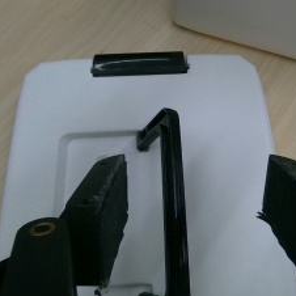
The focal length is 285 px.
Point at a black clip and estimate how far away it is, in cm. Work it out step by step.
Location: (139, 63)
Edge pixels: (92, 66), (186, 62)
Size in pixels = sqrt((186 - 92)**2 + (66 - 62)**2) = 94 px
Real size ~ 6.8 cm
Depth = focal length * real size / size in pixels = 285 * 6.8 / 94 = 20.6 cm
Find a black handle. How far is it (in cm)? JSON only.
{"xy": [173, 211], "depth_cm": 12.8}
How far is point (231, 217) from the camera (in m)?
0.174
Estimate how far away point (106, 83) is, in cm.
20.2
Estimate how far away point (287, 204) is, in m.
0.089
